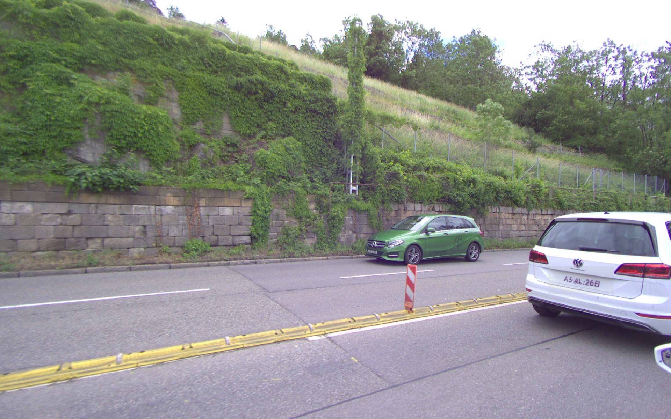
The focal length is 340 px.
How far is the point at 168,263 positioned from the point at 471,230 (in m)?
9.53

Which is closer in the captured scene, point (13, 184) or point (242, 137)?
point (13, 184)

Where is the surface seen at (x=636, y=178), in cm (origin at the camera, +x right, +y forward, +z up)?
(2960, 3412, 317)

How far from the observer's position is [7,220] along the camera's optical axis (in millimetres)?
8086

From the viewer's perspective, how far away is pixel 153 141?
33.9 ft

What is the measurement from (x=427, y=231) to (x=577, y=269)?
7.27 m

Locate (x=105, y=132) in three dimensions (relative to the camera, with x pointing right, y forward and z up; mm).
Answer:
(-6433, 9516, 2118)

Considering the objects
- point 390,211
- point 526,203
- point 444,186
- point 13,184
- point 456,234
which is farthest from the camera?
point 526,203

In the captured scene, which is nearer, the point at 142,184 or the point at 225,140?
the point at 142,184

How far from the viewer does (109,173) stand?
9.06 m

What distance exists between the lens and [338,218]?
40.7 ft

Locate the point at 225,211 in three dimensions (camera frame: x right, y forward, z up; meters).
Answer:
(-3.48, 10.66, 0.01)

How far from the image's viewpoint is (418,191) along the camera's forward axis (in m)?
14.5

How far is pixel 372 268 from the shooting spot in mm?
9253

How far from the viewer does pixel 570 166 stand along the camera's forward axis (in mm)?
27015

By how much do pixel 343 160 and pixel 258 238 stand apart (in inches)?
181

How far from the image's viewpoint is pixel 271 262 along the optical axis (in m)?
10.4

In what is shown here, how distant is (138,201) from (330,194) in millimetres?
6320

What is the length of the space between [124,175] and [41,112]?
2755 millimetres

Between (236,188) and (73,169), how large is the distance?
4.18m

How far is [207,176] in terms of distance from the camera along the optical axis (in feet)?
34.6

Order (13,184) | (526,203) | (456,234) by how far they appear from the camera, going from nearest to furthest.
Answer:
(13,184) → (456,234) → (526,203)
